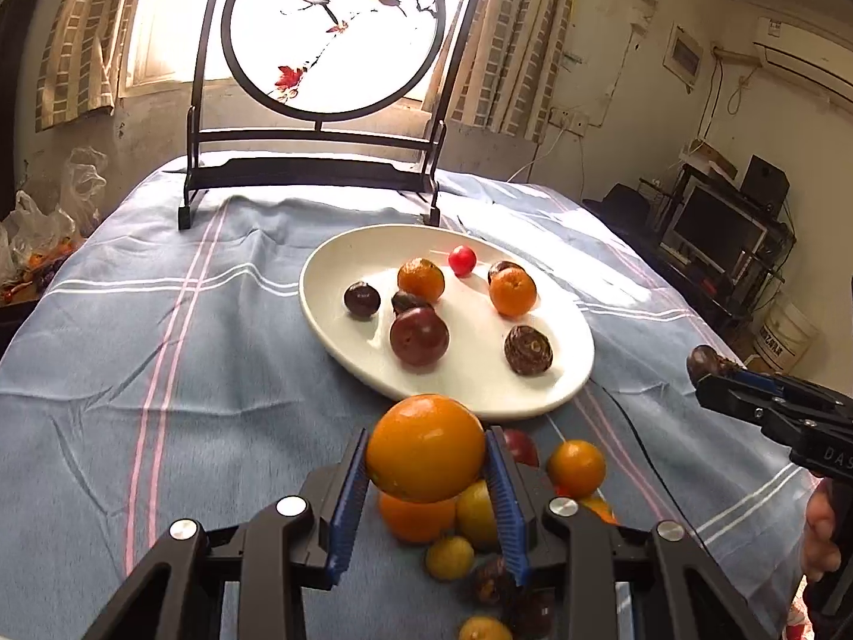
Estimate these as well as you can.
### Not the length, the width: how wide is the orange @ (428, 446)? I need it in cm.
That'd be about 3.6 centimeters.

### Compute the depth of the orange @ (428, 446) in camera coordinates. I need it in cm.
10.3 centimeters or so.

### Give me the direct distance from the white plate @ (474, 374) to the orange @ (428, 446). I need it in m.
Roughly 0.179 meters in a straight line.

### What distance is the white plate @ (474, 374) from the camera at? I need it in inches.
Depth: 11.0 inches.

